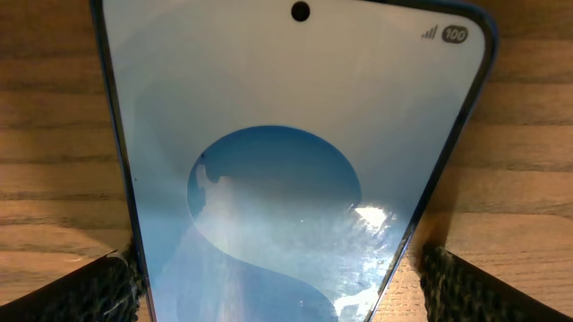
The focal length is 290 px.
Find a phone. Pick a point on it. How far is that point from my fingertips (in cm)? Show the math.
Where the fingertips would meet: pixel (285, 264), depth ~ 9.5 cm
Phone: pixel (291, 102), depth ~ 6.0 cm
Forward = object depth - fingertip depth = 6.0 - 9.5 = -3.5 cm
Right of the fingertips ~ 0.1 cm
Down from the fingertips ~ -4.6 cm
Straight-line distance = sqrt(forward**2 + right**2 + down**2) = sqrt((-3.5)**2 + 0.1**2 + (-4.6)**2) = 5.8 cm
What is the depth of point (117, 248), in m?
0.094
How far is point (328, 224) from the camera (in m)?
0.079
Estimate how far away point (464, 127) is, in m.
0.071
